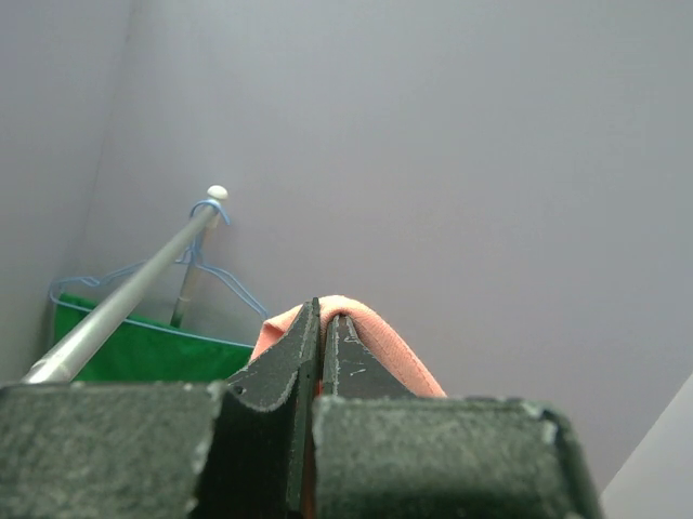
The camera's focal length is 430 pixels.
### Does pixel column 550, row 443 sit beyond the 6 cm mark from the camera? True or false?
False.

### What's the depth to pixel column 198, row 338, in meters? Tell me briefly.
The depth of pixel column 198, row 338 is 0.675 m.

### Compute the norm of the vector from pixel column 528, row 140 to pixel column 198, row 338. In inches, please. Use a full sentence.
The vector from pixel column 528, row 140 to pixel column 198, row 338 has a length of 24.1 in.

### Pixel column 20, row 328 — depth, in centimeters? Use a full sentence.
From the lens, pixel column 20, row 328 is about 60.3 cm away.

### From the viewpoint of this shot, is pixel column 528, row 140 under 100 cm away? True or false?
True.

